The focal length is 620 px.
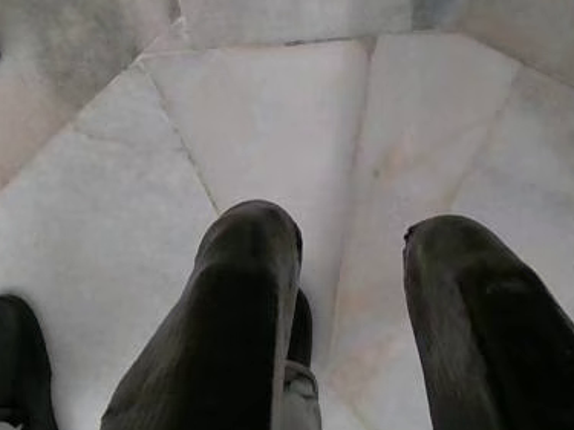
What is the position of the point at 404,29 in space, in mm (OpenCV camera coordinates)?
(124, -195, 641)

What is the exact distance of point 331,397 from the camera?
2.124ft

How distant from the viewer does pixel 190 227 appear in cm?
65.6

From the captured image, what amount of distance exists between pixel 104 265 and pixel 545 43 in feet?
1.71

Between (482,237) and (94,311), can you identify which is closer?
(482,237)

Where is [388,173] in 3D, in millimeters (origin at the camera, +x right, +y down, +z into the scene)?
(106, -43, 644)

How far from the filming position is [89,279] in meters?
0.66

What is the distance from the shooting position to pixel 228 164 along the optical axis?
65.5cm

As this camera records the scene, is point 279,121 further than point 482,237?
Yes

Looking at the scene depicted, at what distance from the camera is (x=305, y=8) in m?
0.65

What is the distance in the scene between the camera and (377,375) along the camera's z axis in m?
0.64

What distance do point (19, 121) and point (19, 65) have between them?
6.1 centimetres

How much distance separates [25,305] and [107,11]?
0.32 meters

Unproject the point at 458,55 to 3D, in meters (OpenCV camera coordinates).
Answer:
(0.180, -0.167, 0.638)

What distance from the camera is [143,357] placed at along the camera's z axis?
7.0 centimetres

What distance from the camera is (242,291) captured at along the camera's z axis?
0.07 meters

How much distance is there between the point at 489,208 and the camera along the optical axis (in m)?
0.64

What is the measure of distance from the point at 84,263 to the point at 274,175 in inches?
8.71

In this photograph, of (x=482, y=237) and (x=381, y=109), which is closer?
(x=482, y=237)

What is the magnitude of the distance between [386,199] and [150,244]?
0.827 feet

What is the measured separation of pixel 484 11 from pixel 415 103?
4.77 inches
